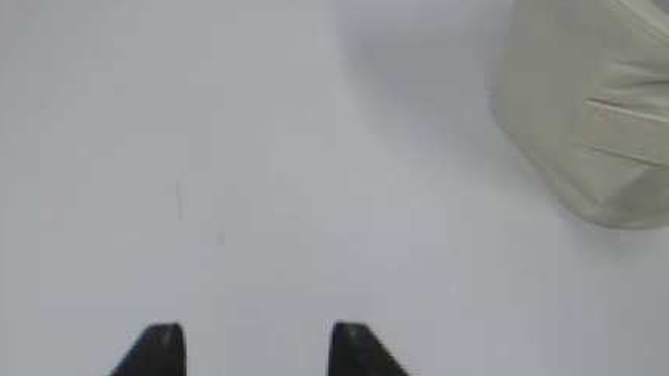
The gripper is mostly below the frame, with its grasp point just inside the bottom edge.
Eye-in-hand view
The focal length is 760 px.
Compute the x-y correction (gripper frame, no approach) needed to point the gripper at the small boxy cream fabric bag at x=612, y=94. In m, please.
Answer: 0.187 metres right and 0.031 metres down.
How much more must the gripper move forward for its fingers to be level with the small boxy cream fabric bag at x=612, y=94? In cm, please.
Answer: About 27.8 centimetres.
